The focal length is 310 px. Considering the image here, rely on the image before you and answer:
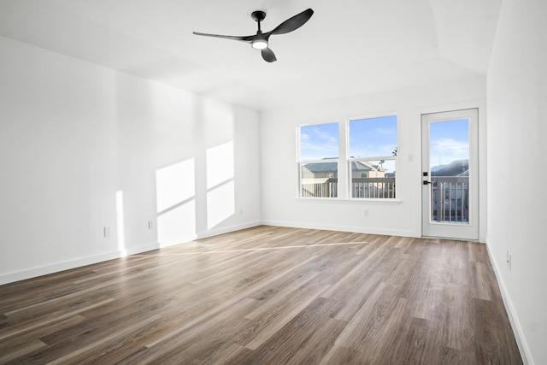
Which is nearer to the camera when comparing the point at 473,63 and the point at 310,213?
the point at 473,63

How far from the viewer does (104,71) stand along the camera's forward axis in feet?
13.2

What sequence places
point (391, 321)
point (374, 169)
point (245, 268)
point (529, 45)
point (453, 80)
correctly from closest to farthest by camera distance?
point (529, 45)
point (391, 321)
point (245, 268)
point (453, 80)
point (374, 169)

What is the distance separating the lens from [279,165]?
664 cm

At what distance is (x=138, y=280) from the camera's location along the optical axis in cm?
318

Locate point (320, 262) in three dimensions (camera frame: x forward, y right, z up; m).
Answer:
(3.72, 0.56, -0.96)

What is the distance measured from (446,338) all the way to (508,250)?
38.3 inches

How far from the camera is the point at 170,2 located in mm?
2816

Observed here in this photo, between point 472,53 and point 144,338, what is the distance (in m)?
4.47

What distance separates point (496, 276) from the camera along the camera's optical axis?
304cm

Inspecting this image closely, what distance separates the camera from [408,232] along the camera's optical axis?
204 inches

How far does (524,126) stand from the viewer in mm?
1730

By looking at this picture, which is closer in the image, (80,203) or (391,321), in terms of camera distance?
(391,321)

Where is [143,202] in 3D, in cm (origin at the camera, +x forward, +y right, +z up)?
(449, -188, -28)

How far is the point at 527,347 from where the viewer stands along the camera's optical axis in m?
1.60

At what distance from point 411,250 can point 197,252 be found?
9.72ft

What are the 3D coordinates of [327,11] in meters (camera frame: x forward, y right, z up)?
(3.02, 0.53, 1.66)

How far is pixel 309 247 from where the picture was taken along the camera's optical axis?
4555 mm

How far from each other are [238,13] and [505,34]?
2.31 m

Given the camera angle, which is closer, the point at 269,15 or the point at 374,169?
the point at 269,15

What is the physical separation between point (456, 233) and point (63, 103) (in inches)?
225

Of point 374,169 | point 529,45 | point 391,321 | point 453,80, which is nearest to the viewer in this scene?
point 529,45

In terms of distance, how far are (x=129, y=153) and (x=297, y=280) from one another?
2915 mm
